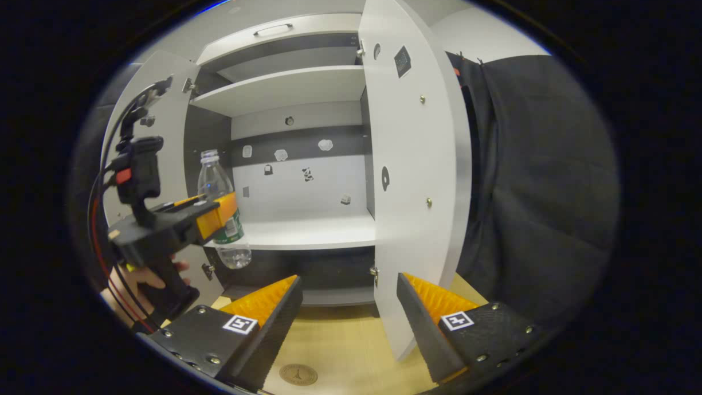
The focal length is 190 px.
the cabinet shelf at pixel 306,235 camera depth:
16 inches
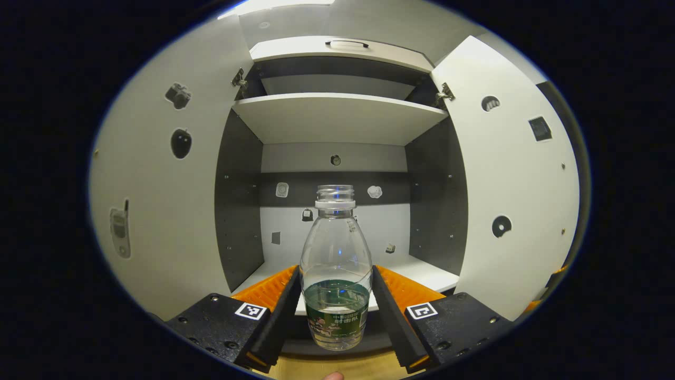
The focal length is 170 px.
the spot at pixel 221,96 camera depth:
8 inches
